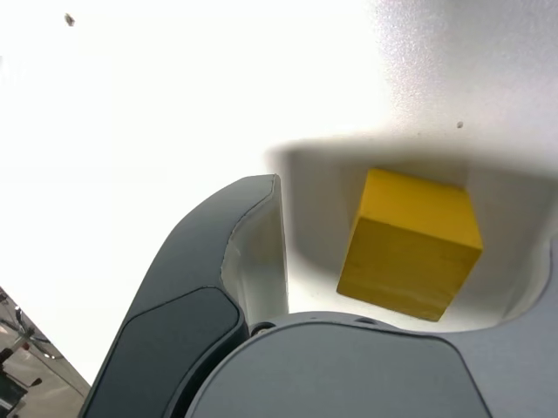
**Before I do anything, I need to know how wide the yellow cube is. I need it in mm.**
Approx. 40 mm

